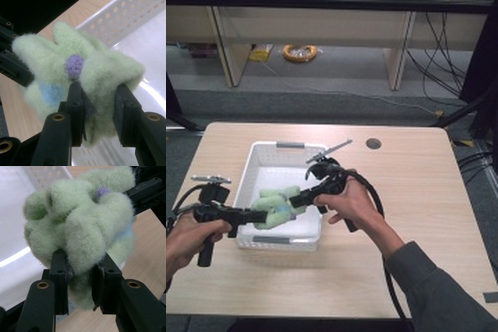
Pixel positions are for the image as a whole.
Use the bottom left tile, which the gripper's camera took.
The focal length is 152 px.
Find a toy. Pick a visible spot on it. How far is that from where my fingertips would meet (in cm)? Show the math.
Where the fingertips would meet: pixel (80, 258), depth ≈ 11.2 cm
Toy: pixel (83, 229), depth ≈ 7.9 cm
Ahead = object depth - fingertip depth = 7.9 - 11.2 = -3.3 cm
Right of the fingertips ≈ -0.2 cm
Down from the fingertips ≈ -1.7 cm
Total distance = √(ahead² + right² + down²) = √((-3.3)² + (-0.2)² + (-1.7)²) = 3.7 cm
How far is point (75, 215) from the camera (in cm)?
8.3
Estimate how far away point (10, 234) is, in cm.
23.5
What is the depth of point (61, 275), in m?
0.073
